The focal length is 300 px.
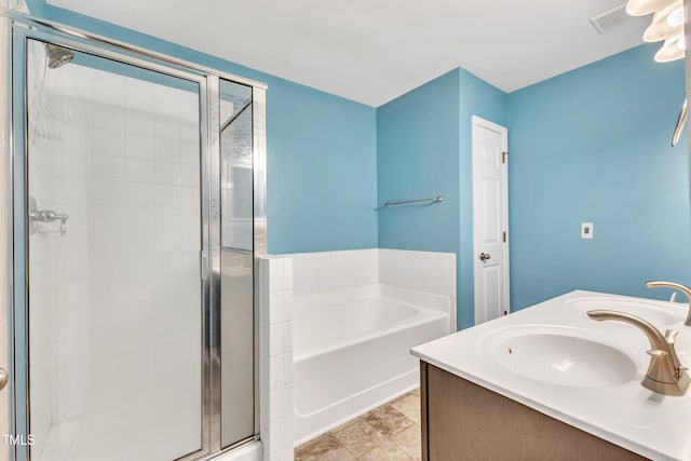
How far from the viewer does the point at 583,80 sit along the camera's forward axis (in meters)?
2.18

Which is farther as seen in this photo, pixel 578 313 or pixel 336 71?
pixel 336 71

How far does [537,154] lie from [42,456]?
3474mm

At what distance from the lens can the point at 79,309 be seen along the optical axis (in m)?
1.64

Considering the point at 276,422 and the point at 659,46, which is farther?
the point at 659,46

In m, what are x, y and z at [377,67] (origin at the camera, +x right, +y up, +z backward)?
(0.24, 1.24, -2.27)

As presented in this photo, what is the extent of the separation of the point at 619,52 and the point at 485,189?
1.20 m

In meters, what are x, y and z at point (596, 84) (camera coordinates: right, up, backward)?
(1.78, 1.04, -2.12)

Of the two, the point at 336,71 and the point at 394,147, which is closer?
the point at 336,71

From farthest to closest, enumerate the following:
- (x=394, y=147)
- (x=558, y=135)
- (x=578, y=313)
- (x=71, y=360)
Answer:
1. (x=394, y=147)
2. (x=558, y=135)
3. (x=71, y=360)
4. (x=578, y=313)

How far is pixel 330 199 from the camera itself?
270 cm

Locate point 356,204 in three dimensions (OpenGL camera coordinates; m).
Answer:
(0.11, 0.25, -2.88)

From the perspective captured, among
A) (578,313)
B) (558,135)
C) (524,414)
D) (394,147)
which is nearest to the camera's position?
(524,414)

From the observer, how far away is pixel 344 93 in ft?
8.82

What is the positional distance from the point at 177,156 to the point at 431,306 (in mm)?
2125

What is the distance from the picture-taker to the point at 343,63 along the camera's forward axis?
221 centimetres

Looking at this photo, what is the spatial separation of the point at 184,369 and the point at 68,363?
62 centimetres

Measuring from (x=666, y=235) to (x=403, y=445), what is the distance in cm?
202

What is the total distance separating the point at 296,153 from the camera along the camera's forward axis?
2.48 m

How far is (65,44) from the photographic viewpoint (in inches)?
45.0

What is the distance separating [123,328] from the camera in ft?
5.78

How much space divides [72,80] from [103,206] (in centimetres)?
69

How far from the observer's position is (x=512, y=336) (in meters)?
1.01
